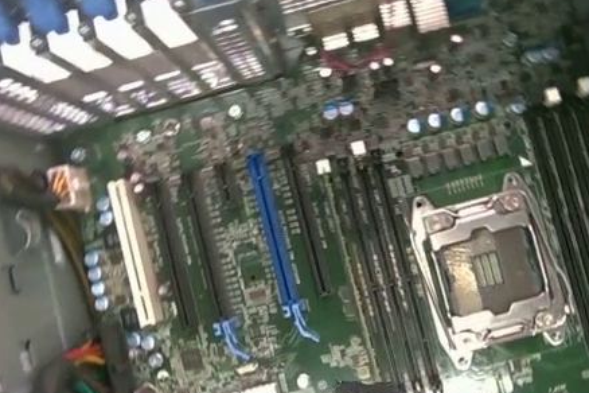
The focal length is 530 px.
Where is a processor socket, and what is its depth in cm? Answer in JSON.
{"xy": [492, 272], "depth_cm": 30.9}
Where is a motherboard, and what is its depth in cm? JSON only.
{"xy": [405, 217], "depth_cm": 31.2}
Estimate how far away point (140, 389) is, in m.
0.307
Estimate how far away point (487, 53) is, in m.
0.318
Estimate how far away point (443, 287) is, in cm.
30.3
